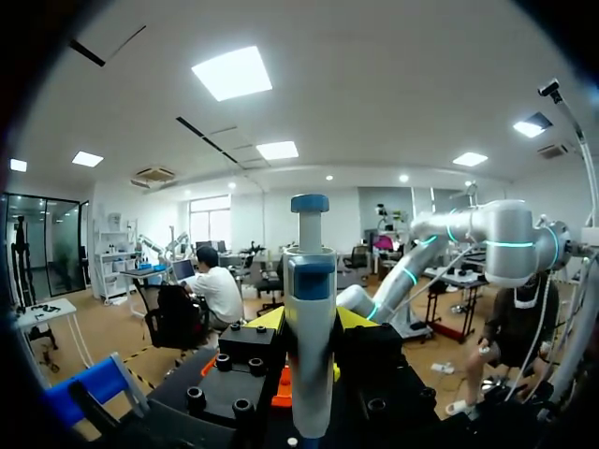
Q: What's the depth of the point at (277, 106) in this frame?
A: Around 6.1 ft.
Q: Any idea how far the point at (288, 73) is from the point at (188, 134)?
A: Around 5.2 ft.
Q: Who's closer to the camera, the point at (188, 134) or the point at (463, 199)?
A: The point at (188, 134).
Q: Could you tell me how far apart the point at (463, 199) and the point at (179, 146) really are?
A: Around 25.1 ft.
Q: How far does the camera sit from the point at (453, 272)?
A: Around 6.3 ft.
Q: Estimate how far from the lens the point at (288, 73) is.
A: Around 4.4 ft.
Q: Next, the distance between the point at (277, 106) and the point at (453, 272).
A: Around 9.3 ft.
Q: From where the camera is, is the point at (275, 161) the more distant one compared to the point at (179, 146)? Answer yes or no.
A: Yes.
